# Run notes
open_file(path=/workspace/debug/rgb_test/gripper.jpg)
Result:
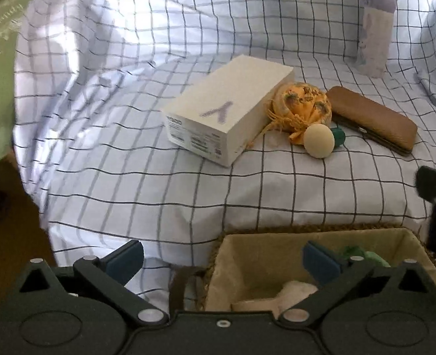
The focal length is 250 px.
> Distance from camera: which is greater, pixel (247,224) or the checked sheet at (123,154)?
The checked sheet at (123,154).
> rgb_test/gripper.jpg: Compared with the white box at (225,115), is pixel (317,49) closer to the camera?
No.
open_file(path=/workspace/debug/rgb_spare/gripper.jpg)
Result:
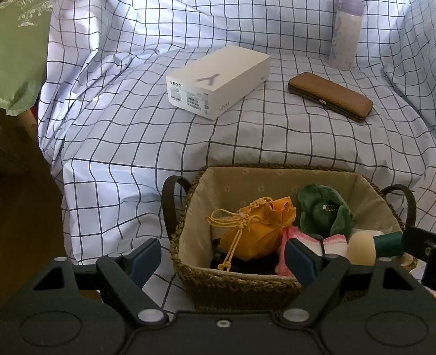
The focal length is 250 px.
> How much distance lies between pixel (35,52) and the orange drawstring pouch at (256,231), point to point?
About 43.6 centimetres.
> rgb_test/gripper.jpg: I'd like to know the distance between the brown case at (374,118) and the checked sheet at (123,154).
About 33.8 centimetres.
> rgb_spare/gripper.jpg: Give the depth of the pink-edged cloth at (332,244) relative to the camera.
About 22.5 centimetres.
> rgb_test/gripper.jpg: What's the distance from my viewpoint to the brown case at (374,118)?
About 27.8 centimetres.
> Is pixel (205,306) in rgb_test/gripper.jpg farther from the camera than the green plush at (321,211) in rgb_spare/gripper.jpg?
No.
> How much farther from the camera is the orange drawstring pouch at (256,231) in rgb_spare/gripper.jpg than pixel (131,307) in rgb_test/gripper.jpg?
15.2 centimetres.
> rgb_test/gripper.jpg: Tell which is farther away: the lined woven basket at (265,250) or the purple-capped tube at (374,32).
The purple-capped tube.
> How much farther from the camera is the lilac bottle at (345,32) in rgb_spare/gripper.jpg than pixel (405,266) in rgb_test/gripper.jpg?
35.6 centimetres.
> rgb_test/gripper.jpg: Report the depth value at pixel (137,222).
About 24.9 centimetres.
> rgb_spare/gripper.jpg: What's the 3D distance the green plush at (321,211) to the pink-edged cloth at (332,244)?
About 5.3 centimetres.
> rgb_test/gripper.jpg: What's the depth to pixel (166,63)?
About 45.1 centimetres.
